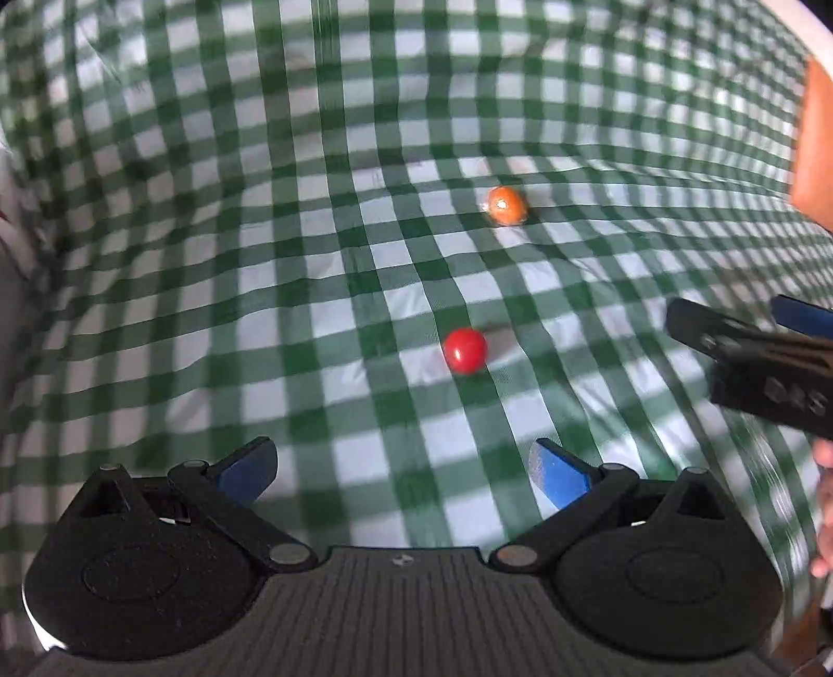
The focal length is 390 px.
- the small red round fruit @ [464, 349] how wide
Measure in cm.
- 3.1 centimetres, roughly.
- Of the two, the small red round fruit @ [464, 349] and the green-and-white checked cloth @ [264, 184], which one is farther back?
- The green-and-white checked cloth is the more distant one.
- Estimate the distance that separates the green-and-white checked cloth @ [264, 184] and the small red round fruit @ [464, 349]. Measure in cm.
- Roughly 28.1 centimetres in a straight line.
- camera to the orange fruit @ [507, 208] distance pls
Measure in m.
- Around 0.350 metres.
